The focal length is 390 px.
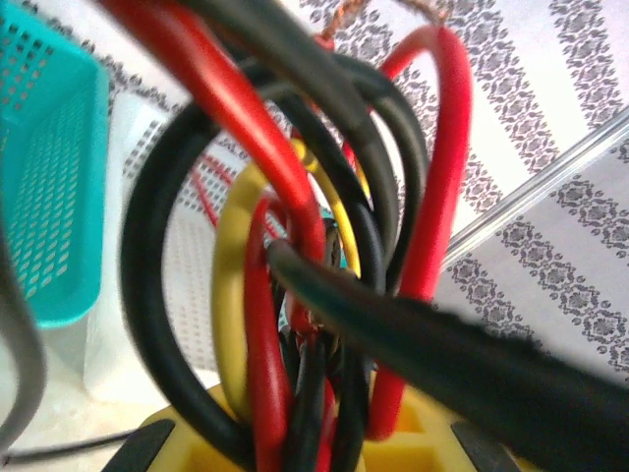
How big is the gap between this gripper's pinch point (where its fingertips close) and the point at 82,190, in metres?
0.261

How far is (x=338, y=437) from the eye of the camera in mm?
60

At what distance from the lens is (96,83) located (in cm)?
38.7

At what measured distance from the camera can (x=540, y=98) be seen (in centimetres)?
68.8

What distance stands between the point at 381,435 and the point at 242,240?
39mm

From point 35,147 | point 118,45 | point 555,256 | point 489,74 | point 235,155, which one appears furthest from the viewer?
point 555,256

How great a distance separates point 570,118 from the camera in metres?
0.739

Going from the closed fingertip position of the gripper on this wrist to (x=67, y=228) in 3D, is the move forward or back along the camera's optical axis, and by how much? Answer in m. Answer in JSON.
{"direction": "forward", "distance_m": 0.171}

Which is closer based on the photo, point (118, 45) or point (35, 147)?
point (35, 147)

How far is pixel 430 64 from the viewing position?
587 mm

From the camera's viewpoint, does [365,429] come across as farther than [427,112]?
No

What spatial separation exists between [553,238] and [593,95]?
0.909 ft

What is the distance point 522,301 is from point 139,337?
0.864 meters

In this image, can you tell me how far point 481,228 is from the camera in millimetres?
874

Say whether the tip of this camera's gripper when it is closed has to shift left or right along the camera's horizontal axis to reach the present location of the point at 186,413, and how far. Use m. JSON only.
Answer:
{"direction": "left", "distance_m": 0.020}

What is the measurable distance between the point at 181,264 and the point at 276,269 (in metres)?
0.423

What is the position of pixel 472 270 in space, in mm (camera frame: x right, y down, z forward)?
(373, 72, 875)

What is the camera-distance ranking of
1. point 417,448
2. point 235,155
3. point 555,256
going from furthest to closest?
point 555,256 → point 235,155 → point 417,448

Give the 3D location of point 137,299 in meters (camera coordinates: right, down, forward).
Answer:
(-0.027, 0.009, 0.060)

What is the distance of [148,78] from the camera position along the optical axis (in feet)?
1.587

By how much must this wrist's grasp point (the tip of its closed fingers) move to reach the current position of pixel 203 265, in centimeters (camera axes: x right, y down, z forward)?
(-13.4, -0.1, 40.1)

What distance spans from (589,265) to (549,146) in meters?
0.249

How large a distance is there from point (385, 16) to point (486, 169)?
0.399 m

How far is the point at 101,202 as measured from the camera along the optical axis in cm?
27.9

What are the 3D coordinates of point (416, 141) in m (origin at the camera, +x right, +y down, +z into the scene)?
(0.021, -0.019, 0.074)

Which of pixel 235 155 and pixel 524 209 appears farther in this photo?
pixel 524 209

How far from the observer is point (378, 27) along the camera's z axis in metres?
0.526
